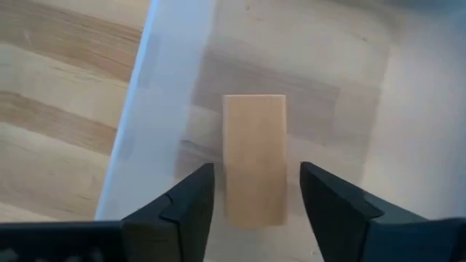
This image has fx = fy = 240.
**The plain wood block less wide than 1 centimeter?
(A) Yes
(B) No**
(B)

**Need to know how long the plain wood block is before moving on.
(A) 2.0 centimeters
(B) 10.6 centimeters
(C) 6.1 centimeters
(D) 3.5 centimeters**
(C)

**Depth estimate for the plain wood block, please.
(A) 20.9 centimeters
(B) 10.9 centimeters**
(B)

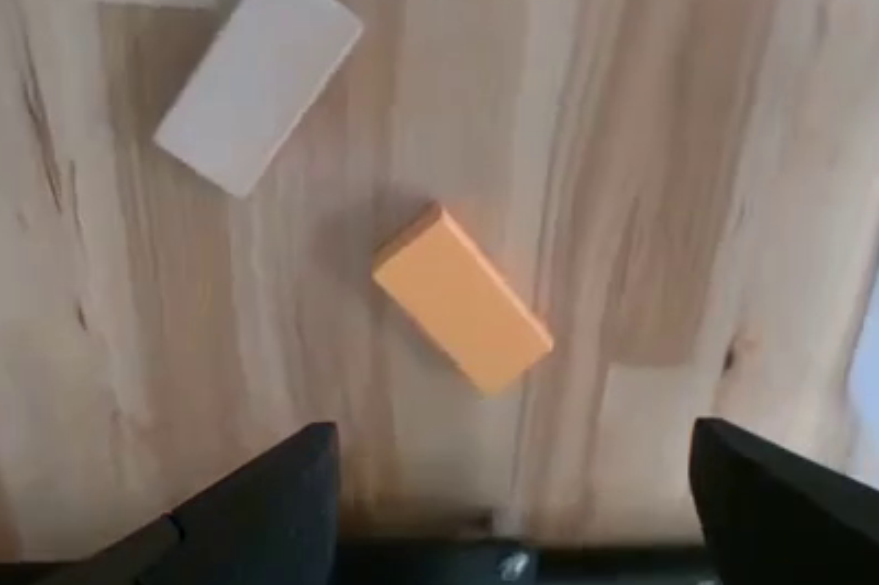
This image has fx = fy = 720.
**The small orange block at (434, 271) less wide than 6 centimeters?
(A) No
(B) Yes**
(B)

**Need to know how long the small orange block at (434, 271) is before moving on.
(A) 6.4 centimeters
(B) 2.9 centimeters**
(A)

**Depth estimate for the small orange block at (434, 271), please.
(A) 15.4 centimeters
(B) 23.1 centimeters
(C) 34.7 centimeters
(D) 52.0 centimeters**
(B)

